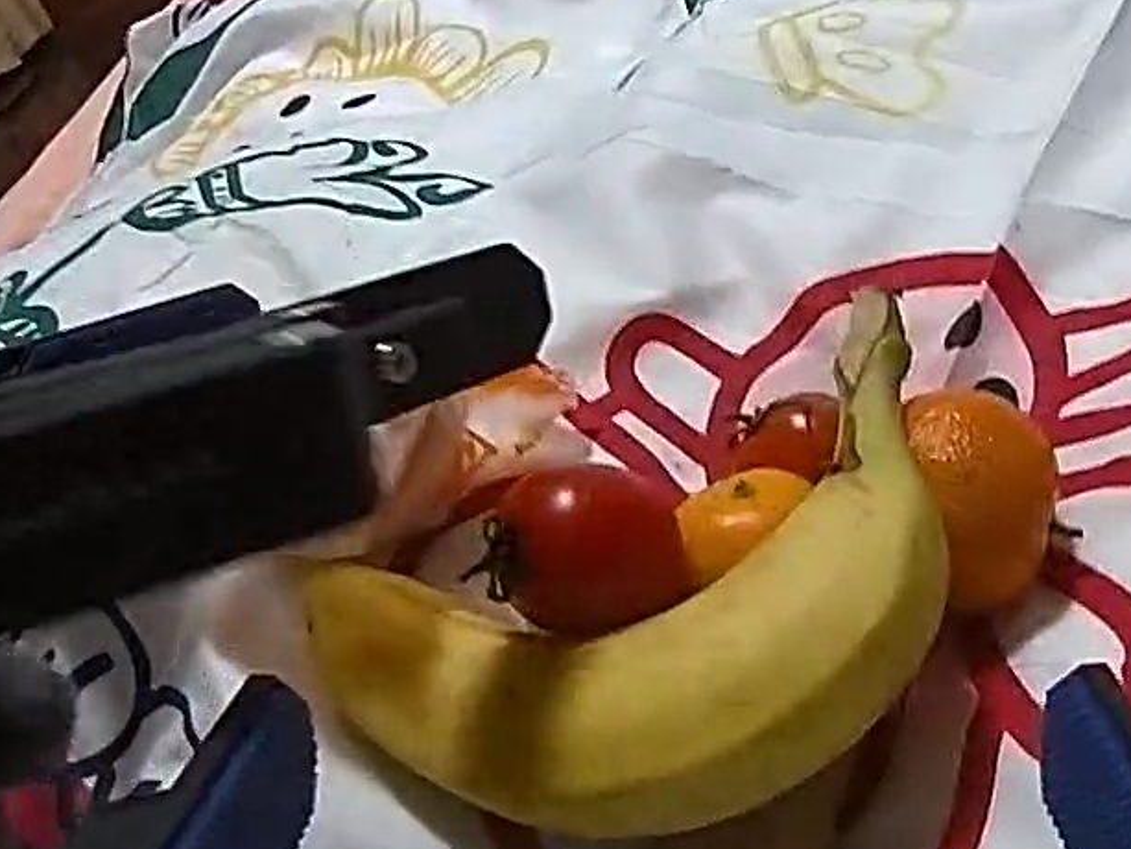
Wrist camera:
Robot gripper fingers open to 1.7 cm: is the tomato at (x=578, y=543) too wide to fit between them?
[A] Yes [B] No
=> [A]
On the screen, which way vertically is the tomato at (x=578, y=543) from the yellow banana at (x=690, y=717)? Up or down?
[A] down [B] up
=> [B]
